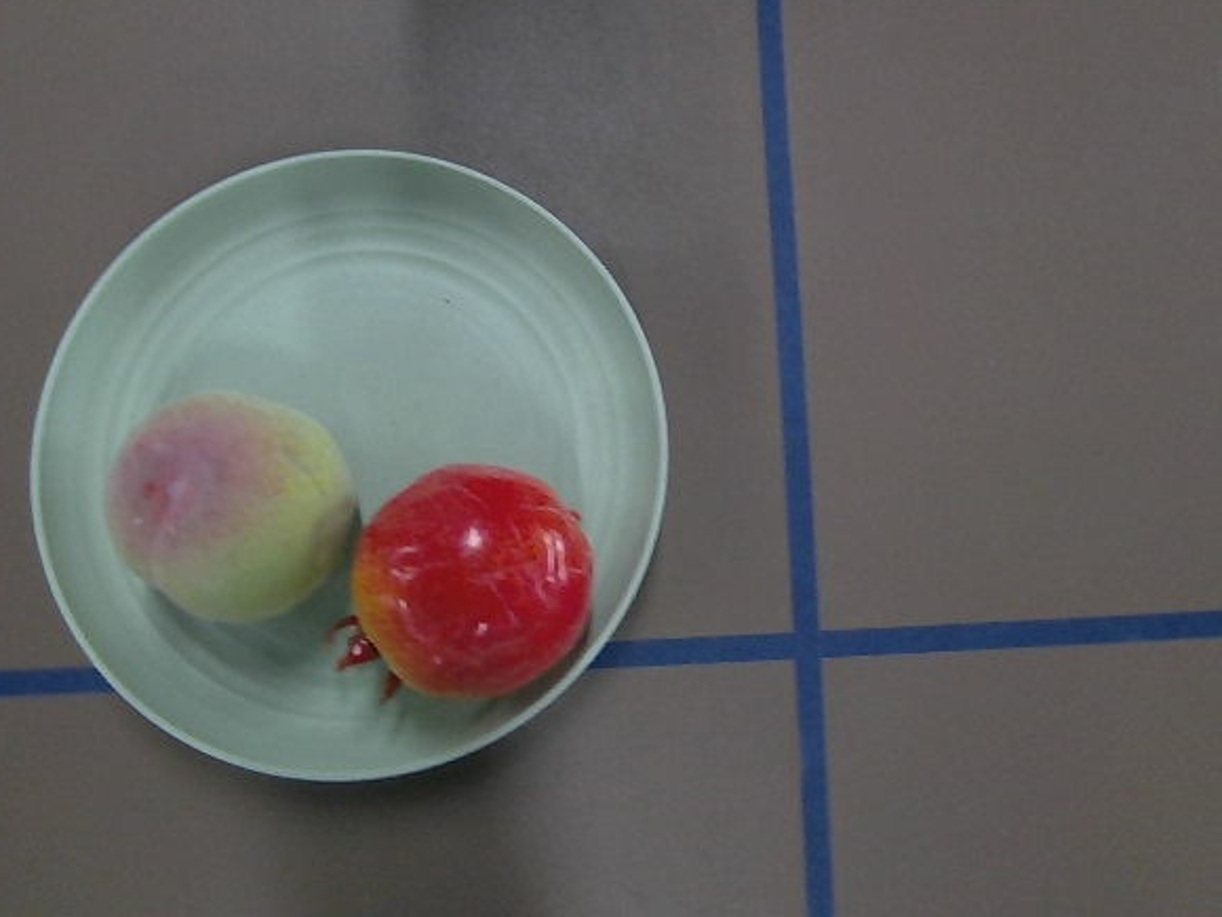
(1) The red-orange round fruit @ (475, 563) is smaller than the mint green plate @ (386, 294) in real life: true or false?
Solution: true
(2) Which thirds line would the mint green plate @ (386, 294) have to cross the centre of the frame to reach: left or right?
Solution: right
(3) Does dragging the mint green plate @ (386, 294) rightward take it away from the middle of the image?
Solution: no
